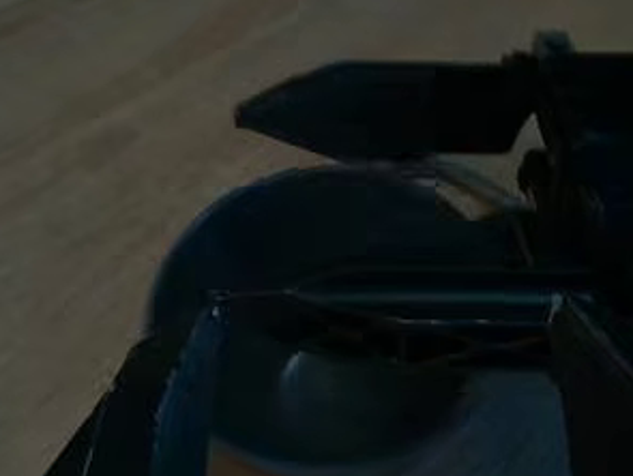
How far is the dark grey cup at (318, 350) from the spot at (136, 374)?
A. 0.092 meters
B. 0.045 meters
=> A. 0.092 meters
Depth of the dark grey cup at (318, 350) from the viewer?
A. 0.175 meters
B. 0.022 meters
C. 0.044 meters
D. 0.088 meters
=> A. 0.175 meters
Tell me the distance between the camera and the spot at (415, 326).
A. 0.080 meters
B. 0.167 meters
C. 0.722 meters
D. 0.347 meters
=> B. 0.167 meters
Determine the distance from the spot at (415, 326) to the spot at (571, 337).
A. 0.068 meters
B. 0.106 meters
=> A. 0.068 meters
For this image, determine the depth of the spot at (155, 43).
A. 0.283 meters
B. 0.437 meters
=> B. 0.437 meters
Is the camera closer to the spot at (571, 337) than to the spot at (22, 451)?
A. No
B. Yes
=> B. Yes
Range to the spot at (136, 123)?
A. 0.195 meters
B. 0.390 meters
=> B. 0.390 meters
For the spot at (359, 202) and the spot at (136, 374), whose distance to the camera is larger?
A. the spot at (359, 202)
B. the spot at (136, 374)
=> A. the spot at (359, 202)
